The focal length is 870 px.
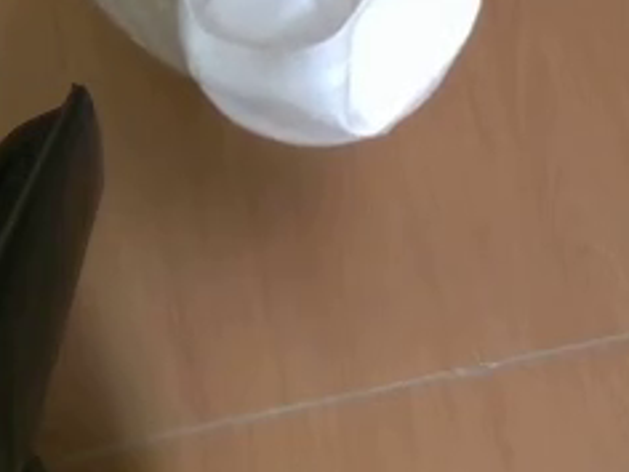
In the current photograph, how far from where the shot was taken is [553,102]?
813mm

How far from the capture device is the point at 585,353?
2.498 ft

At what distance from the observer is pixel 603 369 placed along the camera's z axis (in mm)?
757

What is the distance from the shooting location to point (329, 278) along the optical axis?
78.4cm

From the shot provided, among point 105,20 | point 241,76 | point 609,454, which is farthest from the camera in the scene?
point 105,20

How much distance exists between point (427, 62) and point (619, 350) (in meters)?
0.40

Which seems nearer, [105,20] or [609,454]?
[609,454]

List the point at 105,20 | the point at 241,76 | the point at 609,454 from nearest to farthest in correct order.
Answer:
the point at 241,76 → the point at 609,454 → the point at 105,20

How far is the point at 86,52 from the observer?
84.3 centimetres

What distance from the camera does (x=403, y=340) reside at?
0.77 meters

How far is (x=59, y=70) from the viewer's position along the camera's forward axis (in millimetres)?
836

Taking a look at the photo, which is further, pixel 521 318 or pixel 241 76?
pixel 521 318

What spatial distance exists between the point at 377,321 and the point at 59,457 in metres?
0.29

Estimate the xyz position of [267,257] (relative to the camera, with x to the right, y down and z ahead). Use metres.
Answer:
(-0.041, 0.018, 0.790)

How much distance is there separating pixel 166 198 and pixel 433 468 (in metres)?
0.34

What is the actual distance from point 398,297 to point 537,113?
0.727 ft

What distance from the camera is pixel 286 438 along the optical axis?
75.3 centimetres

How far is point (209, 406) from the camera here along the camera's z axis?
0.76 metres

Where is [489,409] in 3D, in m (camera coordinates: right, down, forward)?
(0.152, 0.148, 0.753)

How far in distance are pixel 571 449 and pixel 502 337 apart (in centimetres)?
10.9

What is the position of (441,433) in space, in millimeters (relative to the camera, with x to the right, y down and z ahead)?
(109, 167, 750)

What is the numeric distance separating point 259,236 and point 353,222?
8.6 cm
